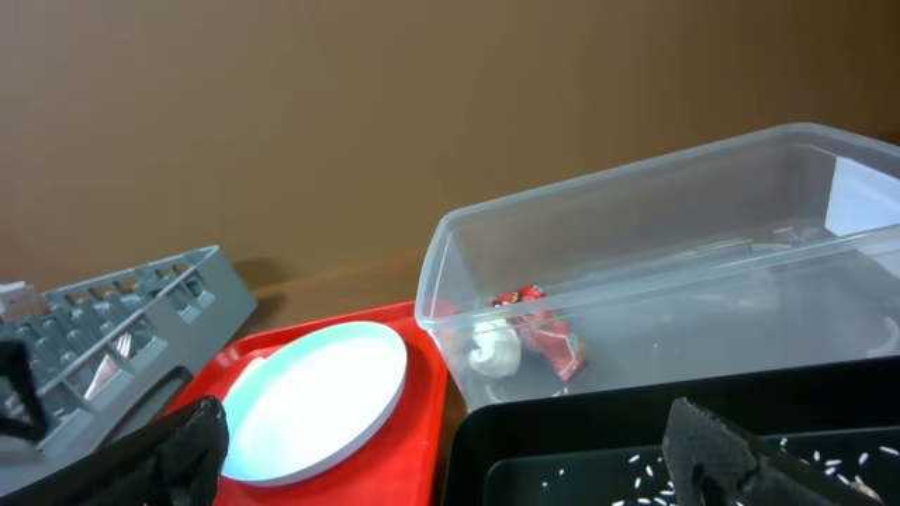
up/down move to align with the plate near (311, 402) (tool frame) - 8.9 inches down
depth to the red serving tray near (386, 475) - 12.4 inches
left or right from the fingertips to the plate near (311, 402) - left
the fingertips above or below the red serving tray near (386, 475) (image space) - above
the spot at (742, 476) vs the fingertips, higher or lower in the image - lower
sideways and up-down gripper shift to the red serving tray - 1.7 inches left and 7.9 inches down
